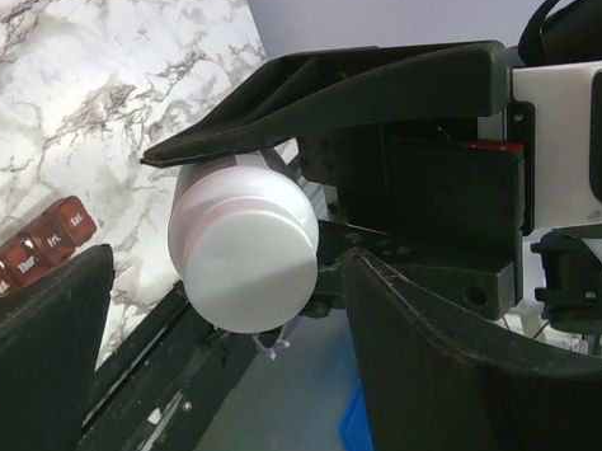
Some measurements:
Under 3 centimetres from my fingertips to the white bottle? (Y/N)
Y
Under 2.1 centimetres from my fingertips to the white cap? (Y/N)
Y
